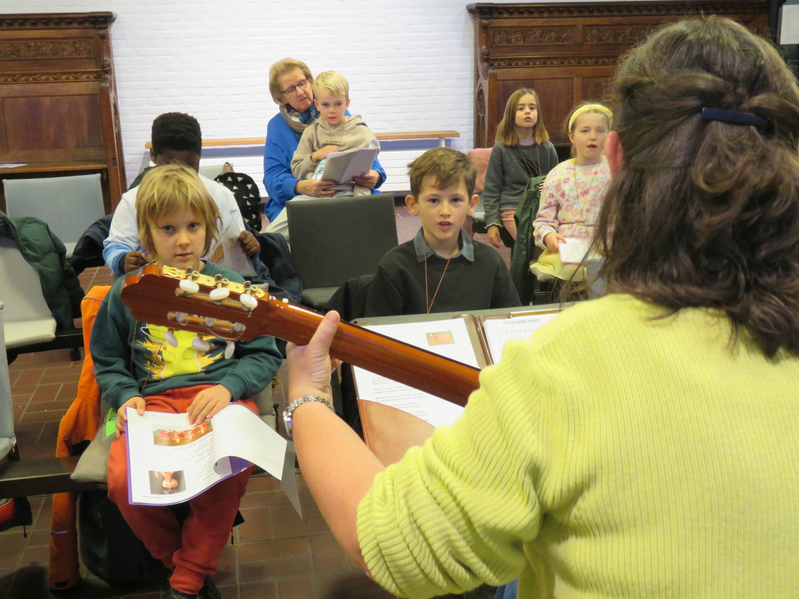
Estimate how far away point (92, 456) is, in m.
1.757
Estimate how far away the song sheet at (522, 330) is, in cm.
169.2
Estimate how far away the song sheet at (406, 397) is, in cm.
157.7
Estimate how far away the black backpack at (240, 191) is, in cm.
362.9
